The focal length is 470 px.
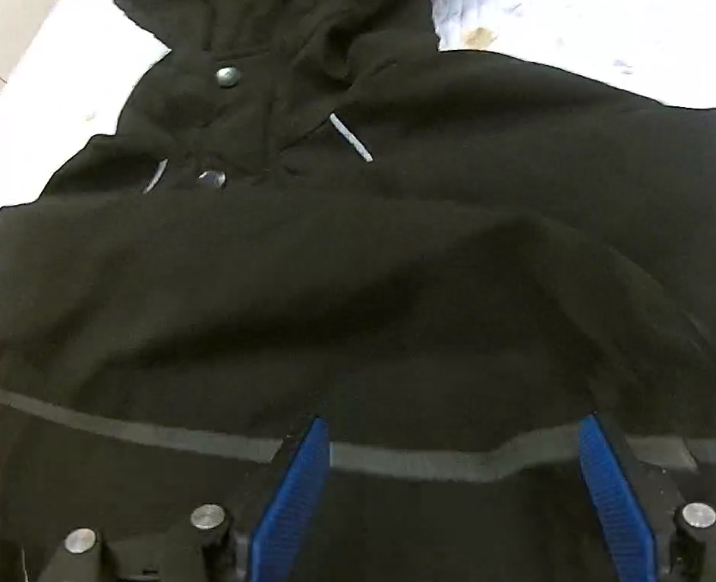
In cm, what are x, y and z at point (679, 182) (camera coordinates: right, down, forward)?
(12.3, -4.5, 14.8)

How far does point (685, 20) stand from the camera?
19.1 centimetres

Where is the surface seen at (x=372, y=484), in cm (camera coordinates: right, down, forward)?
(0.3, 6.7, 15.3)

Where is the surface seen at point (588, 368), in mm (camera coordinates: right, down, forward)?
(80, 27, 147)

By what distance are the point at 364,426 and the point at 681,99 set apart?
0.22m

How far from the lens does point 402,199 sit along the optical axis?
0.19 metres

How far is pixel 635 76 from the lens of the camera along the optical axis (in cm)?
19.1

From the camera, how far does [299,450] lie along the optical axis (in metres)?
0.10

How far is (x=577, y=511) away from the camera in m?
0.13

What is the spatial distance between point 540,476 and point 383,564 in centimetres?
6.2

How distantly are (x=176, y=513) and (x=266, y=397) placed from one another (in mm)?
62

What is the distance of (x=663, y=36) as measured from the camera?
0.19 meters

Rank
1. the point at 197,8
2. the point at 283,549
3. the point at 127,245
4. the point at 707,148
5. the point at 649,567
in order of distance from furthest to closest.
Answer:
the point at 197,8
the point at 127,245
the point at 707,148
the point at 283,549
the point at 649,567

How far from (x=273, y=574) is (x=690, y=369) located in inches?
5.85

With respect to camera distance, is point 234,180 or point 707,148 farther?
point 234,180

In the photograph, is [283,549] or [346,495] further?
[346,495]

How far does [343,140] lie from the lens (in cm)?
20.7

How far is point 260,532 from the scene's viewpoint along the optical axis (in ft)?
0.25

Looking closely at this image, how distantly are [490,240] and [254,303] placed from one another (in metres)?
0.09

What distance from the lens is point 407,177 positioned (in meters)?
0.19

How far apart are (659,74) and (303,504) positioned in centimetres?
24.8

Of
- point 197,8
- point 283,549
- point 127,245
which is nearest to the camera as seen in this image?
point 283,549

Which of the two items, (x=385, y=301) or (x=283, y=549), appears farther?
(x=385, y=301)
